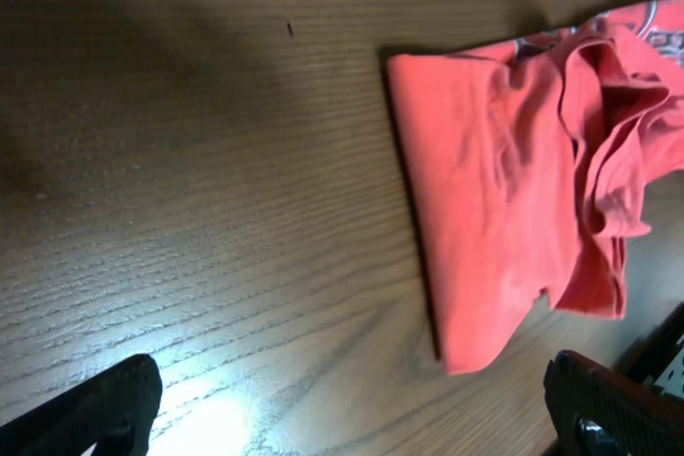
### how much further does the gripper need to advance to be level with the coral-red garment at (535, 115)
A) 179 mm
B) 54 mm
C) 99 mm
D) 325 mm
A) 179 mm

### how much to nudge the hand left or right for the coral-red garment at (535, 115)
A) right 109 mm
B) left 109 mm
A) right 109 mm

